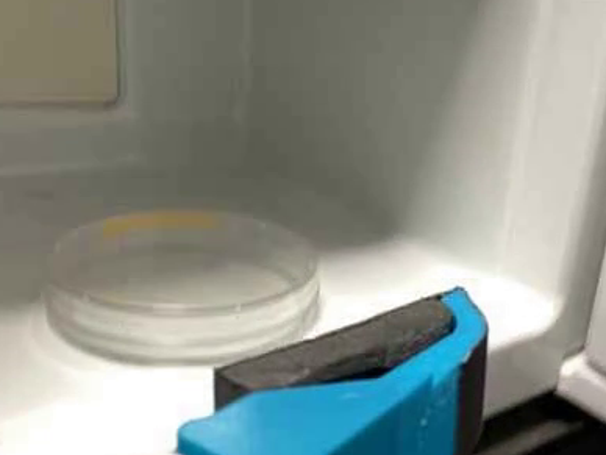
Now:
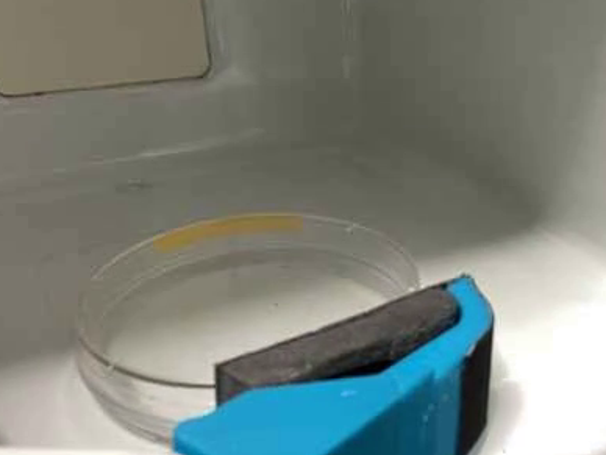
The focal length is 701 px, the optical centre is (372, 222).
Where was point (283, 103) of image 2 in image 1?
[180, 131]
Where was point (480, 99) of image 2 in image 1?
[352, 137]
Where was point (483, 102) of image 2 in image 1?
[354, 139]
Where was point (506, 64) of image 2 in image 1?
[374, 111]
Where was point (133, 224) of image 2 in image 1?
[54, 220]
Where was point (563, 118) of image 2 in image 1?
[414, 152]
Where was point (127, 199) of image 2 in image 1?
[43, 200]
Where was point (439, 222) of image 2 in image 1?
[317, 230]
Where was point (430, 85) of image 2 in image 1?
[311, 124]
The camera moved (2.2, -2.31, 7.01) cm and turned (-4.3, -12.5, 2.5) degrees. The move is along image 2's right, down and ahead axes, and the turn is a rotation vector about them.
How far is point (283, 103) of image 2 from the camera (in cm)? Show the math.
In image 1: (180, 131)
Lens distortion: small
With the camera's turn undone = (180, 131) rotated by (4.3, 12.5, -2.5) degrees = (331, 86)
Shift in x = 331 − 283 = 48 px
Pixels from centre = 331 − 372 = -41 px
Depth = (focal length × move right − pixels from centre × move ahead) ÷ shift = (701 × 2.2 − (-41) × 7.01) ÷ 48 = (1542.2 − (-287.41)) ÷ 48 = 1829.61 ÷ 48 = 38.1 cm
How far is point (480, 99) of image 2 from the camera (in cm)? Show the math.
In image 1: (352, 137)
Lens distortion: small
With the camera's turn undone = (352, 137) rotated by (4.3, 12.5, -2.5) degrees = (502, 78)
Shift in x = 502 − 480 = 22 px
Pixels from centre = 502 − 372 = 130 px
Depth = (focal length × move right − pixels from centre × move ahead) ÷ shift = (701 × 2.2 − 130 × 7.01) ÷ 22 = (1542.2 − 911.3) ÷ 22 = 630.9 ÷ 22 = 28.7 cm
